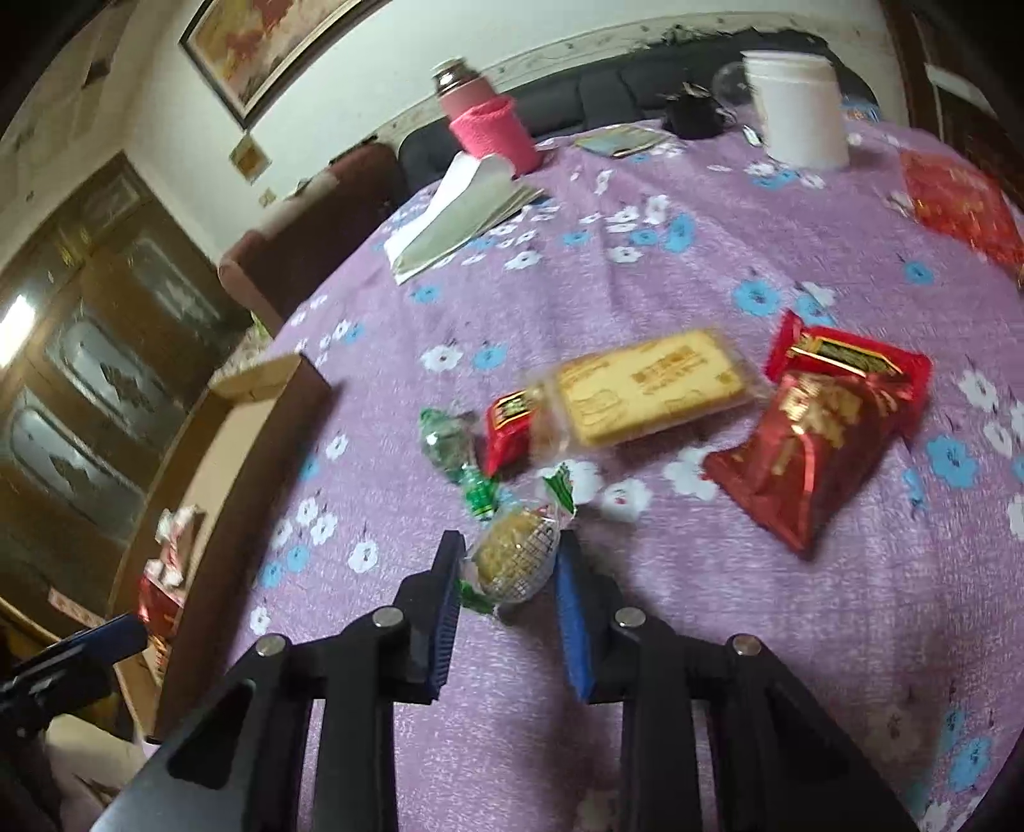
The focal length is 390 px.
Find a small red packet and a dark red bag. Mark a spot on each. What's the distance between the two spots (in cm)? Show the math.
Small red packet: pixel (508, 429), depth ~ 15.2 cm
Dark red bag: pixel (813, 441), depth ~ 8.4 cm
Gap in the image plane ~ 8.3 cm
Depth gap = 15.2 - 8.4 = 6.8 cm
Total distance = sqrt(gap in the image plane**2 + depth gap**2) = sqrt(8.3**2 + 6.8**2) = 10.7 cm
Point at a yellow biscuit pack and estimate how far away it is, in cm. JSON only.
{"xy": [647, 390], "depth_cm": 13.1}
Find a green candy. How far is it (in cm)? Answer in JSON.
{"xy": [447, 441], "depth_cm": 16.7}
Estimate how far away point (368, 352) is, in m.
0.287
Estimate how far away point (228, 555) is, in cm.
19.6
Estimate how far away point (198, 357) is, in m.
2.383
